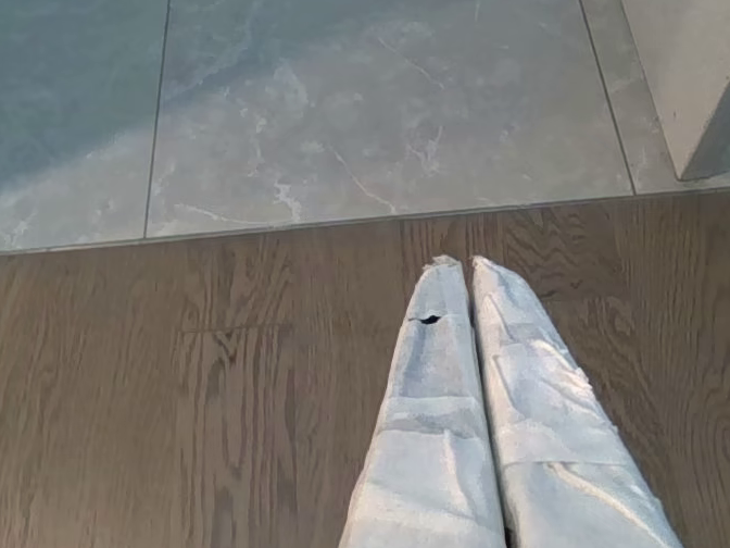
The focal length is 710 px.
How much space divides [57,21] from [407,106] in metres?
0.589

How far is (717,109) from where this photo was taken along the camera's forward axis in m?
0.792

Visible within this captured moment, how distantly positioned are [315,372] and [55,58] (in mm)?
679

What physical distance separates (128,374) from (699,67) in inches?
29.79

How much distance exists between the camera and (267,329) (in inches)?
33.61

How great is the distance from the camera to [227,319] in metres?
0.867

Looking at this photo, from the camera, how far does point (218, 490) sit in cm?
75.9

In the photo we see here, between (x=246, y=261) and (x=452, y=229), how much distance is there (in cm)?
26.4

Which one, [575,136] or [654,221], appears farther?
[575,136]

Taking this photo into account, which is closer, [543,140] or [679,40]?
[679,40]

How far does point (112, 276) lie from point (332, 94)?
40.0 centimetres

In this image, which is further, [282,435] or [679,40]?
[679,40]

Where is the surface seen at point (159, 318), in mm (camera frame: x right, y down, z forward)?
(-248, 54, 875)

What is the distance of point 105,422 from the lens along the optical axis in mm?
811

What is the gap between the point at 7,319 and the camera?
2.929 feet

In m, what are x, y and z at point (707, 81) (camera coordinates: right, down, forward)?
(0.394, -0.221, 0.805)

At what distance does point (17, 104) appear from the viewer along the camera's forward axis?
108.3 centimetres

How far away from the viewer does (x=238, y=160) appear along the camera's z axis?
39.24 inches

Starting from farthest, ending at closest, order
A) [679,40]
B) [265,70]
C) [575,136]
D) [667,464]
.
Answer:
[265,70]
[575,136]
[679,40]
[667,464]

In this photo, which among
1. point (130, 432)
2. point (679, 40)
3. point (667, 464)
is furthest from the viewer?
point (679, 40)

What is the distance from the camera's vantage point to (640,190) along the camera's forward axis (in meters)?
0.913

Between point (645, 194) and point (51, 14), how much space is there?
0.954m

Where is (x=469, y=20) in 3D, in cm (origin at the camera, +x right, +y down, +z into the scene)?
(16.2, -38.6, 110.0)
